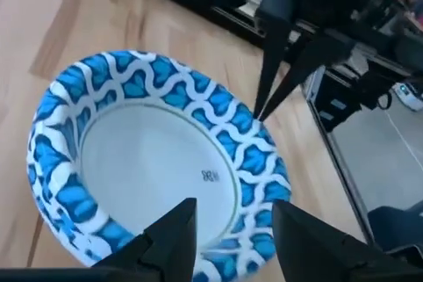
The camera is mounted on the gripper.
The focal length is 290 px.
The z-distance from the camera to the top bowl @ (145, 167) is 21.5 centimeters.
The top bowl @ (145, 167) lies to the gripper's left.
